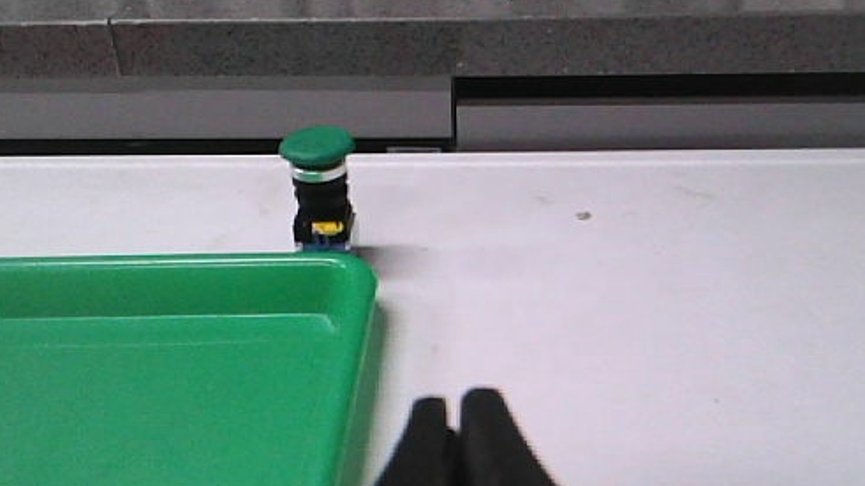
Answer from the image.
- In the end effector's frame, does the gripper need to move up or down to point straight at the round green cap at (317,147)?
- Down
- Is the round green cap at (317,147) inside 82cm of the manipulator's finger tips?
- Yes
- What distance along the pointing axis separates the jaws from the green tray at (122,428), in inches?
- 8.7in
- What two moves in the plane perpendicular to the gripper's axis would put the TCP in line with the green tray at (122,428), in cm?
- Left by 14.5cm; down by 14.3cm
